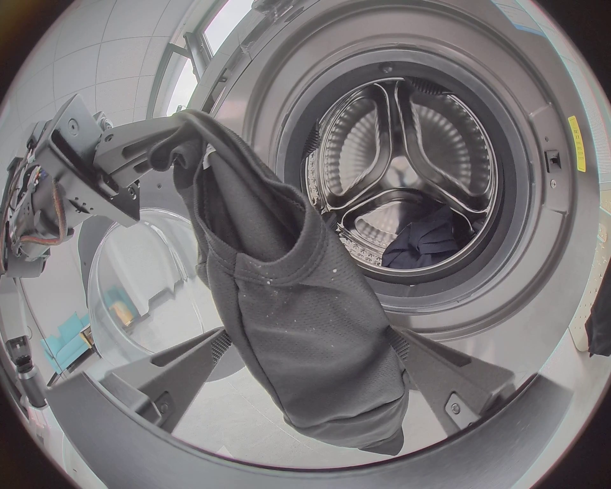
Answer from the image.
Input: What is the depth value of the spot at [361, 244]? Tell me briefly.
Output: Around 51.0 centimeters.
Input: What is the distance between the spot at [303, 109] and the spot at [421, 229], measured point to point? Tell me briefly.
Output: Around 30.4 centimeters.
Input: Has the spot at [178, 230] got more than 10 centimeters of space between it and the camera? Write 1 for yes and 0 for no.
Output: 1
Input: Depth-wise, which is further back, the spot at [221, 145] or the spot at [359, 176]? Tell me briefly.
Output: The spot at [359, 176] is more distant.
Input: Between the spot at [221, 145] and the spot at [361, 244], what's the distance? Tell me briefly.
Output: About 49.3 centimeters, straight-line.
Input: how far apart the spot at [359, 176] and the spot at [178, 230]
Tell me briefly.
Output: It comes to 44.6 centimeters.
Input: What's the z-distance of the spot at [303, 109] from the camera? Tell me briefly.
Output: Close to 16.3 centimeters.
